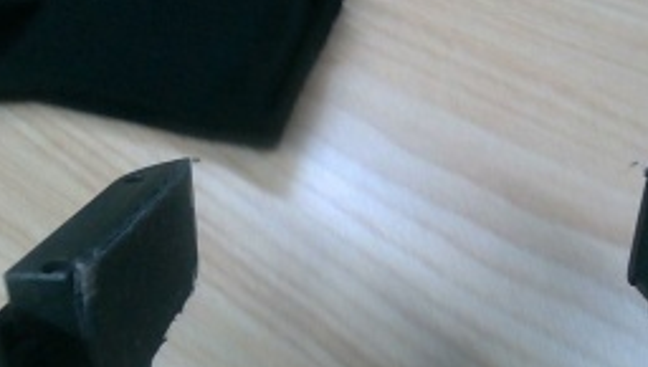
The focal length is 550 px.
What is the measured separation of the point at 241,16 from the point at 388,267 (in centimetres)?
10.0

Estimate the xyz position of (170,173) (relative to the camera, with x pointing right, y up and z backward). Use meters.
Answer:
(-0.025, 0.002, -0.092)

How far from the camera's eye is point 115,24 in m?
0.20

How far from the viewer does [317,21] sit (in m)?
0.19

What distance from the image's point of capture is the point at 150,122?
0.18 metres

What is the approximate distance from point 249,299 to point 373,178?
0.05 metres

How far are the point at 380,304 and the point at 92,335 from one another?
91 millimetres

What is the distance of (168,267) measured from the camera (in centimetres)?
8.7

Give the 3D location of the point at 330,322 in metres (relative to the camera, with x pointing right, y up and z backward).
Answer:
(0.002, -0.036, -0.145)

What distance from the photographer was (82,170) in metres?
0.18

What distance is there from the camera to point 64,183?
176mm

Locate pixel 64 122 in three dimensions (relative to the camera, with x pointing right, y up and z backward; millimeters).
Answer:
(-86, 20, -188)

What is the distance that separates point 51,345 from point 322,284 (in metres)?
0.09

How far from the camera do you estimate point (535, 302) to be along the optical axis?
0.14m

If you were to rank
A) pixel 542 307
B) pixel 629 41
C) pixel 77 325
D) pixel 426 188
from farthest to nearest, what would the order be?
pixel 629 41, pixel 426 188, pixel 542 307, pixel 77 325

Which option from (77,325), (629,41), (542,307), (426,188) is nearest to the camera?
(77,325)

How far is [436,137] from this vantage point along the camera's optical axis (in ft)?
0.56

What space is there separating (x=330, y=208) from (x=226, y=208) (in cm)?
3.1

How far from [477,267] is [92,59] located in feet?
0.47

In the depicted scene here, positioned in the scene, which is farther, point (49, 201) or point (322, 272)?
point (49, 201)

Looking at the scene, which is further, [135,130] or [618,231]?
[135,130]

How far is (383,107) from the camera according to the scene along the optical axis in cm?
17.8
